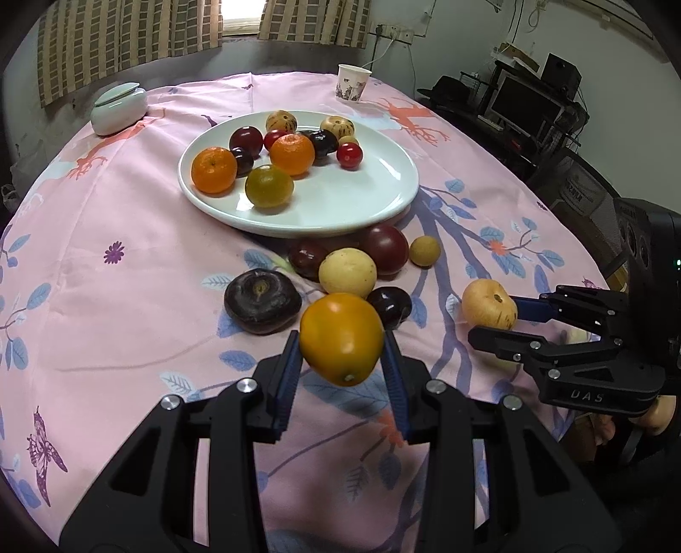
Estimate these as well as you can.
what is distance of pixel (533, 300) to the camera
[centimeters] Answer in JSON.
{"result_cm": 16.0}
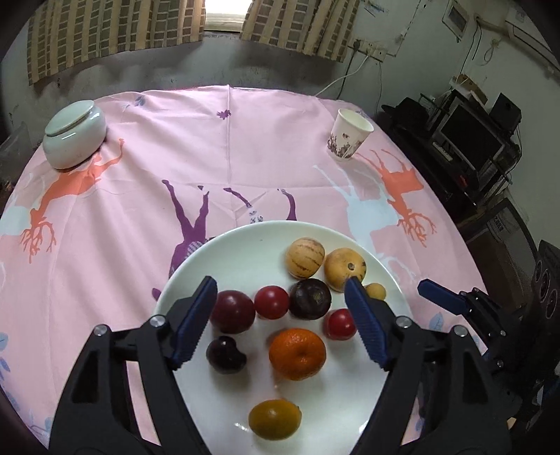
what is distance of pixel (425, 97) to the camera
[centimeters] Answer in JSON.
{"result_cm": 94.4}
